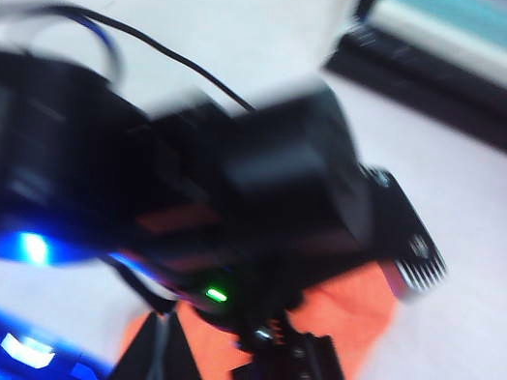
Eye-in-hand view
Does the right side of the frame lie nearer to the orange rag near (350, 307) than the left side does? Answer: Yes
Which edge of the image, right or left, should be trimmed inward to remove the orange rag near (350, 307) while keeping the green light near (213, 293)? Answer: Right
